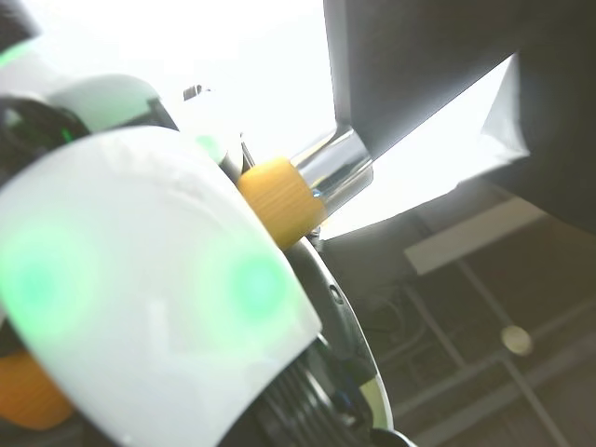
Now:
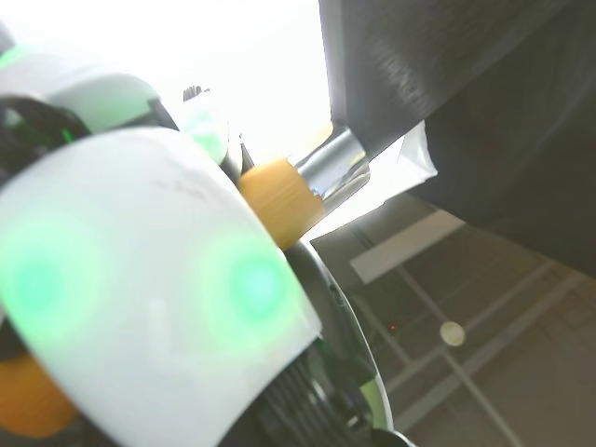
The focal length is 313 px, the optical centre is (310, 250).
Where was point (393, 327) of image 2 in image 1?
[448, 324]
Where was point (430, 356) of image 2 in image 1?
[487, 360]
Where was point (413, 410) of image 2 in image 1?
[461, 416]
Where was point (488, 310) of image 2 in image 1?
[562, 317]
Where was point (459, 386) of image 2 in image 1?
[518, 396]
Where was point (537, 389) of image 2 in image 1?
out of view
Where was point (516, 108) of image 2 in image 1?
out of view
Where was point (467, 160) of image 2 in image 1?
[570, 138]
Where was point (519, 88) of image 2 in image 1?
out of view
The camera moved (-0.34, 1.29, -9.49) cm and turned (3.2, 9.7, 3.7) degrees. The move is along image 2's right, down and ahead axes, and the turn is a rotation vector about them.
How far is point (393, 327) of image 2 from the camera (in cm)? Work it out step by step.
In image 1: (448, 324)
Lens distortion: small
Corrected for the turn = (448, 324) rotated by (-3.2, -9.7, -3.7) degrees = (395, 331)
Shift in y = 331 - 327 = 4 px, too small to triangulate
Depth by eye ≈ 240.2 cm
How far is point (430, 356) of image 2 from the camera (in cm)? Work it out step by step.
In image 1: (487, 360)
Lens distortion: too large to triangulate
Depth by eye ≈ 226.0 cm
